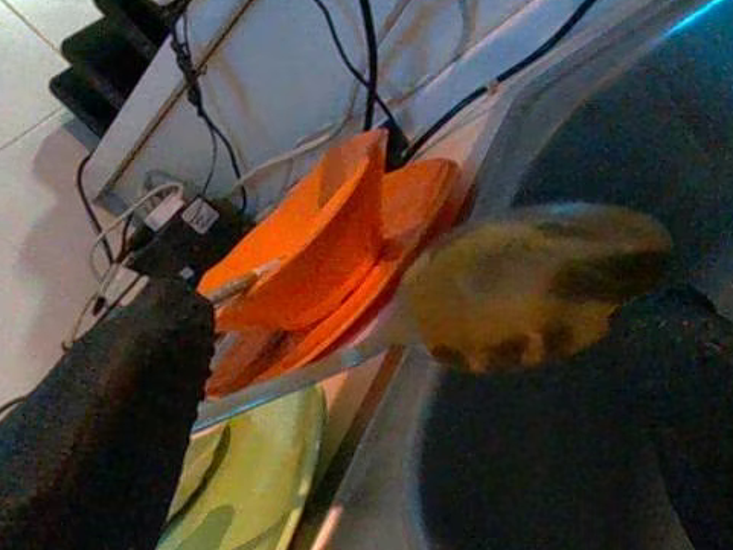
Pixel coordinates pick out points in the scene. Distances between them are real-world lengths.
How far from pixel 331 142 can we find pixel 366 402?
0.389m

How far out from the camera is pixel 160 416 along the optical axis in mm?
79

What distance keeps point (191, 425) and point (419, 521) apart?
134mm

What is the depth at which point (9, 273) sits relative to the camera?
0.791m

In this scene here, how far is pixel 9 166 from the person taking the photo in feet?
2.716

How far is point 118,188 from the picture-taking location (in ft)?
2.803

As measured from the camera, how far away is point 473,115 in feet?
1.584

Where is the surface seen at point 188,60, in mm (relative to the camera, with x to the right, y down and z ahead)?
(-172, -208, 588)

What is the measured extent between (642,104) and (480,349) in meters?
0.281

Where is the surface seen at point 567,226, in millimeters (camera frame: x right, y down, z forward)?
(47, -12, 143)

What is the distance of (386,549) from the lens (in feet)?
0.636

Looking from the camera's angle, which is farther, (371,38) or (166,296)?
(371,38)

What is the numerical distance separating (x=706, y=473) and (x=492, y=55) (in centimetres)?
45.9

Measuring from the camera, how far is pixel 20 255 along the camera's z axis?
0.803 m

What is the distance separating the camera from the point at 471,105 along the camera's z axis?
496mm

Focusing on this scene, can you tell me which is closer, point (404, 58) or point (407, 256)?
point (407, 256)

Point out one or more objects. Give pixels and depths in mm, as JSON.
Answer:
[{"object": "spoon bowl", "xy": [538, 287], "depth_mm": 134}]

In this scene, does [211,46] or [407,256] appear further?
[211,46]
